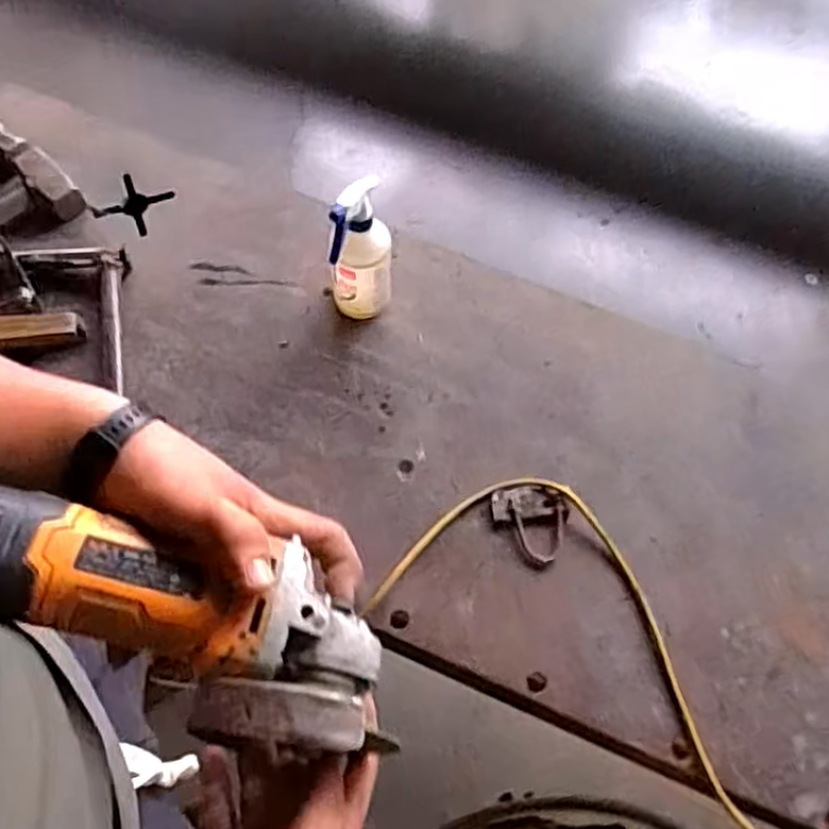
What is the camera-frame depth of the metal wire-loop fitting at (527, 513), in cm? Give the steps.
Opposite edges: (533, 486), (534, 568)
Real span across the view ≈ 9.6 cm
Span in the image = √((534 − 533)² + (568 − 486)²) = 82 px
Focal length ≈ 750 px
Distance = focal length × real span ÷ span in the image = 750 × 9.6 ÷ 82 = 87.8 cm
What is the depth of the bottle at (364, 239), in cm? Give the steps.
Opposite edges: (360, 178), (360, 320)
Real span across the view ≈ 16.8 cm
Span in the image = 320 − 178 = 142 px
Distance = focal length × real span ÷ span in the image = 750 × 16.8 ÷ 142 = 88.7 cm
